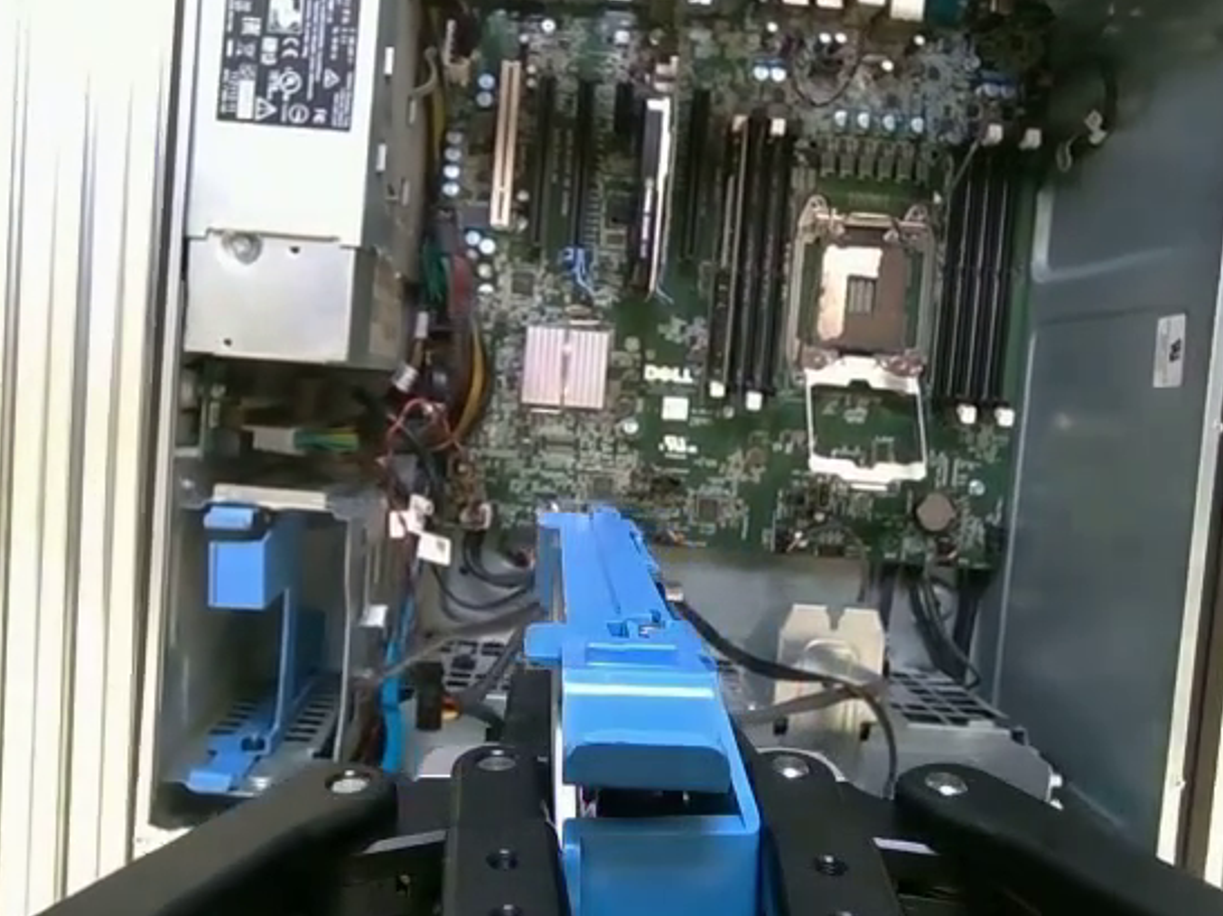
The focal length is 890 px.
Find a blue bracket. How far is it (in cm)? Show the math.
Pixel: (646, 726)
Edges: (562, 739), (727, 710)
Apparent size = √((727 − 562)² + (739 − 710)²) = 168 px
Actual size ≈ 2.1 cm
Distance = focal length × actual size / apparent size = 890 × 2.1 / 168 = 11.1 cm
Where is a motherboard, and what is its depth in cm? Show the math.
Pixel: (742, 234)
Edges: (710, 546), (747, 14)
Apparent size = √((747 − 710)² + (546 − 14)²) = 533 px
Actual size ≈ 29.0 cm
Distance = focal length × actual size / apparent size = 890 × 29.0 / 533 = 48.4 cm
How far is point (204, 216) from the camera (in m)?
0.334
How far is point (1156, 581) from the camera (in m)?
0.365
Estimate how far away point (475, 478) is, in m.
0.491
